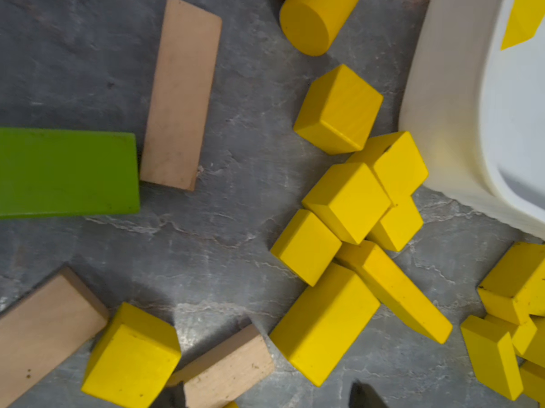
> What vertical direction in the picture is the green flat block at column 35, row 173 from the yellow cube at column 130, row 358, up or down?
up
> Taking the green flat block at column 35, row 173 as reference, does the yellow cube at column 130, row 358 lie to the right or left of it in the picture?
right
> which direction does the green flat block at column 35, row 173 need to be dragged to reach the tan block at column 225, row 367, right or left?
right
